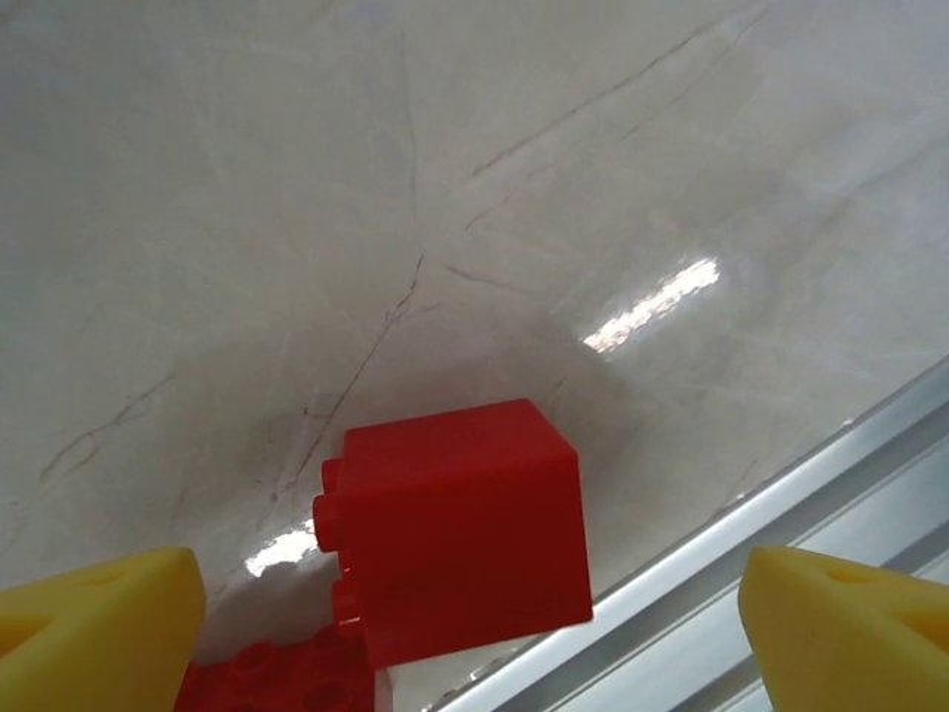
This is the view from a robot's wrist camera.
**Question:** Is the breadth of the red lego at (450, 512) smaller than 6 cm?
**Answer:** yes

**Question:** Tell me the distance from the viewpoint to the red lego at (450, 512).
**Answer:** 9.0 cm

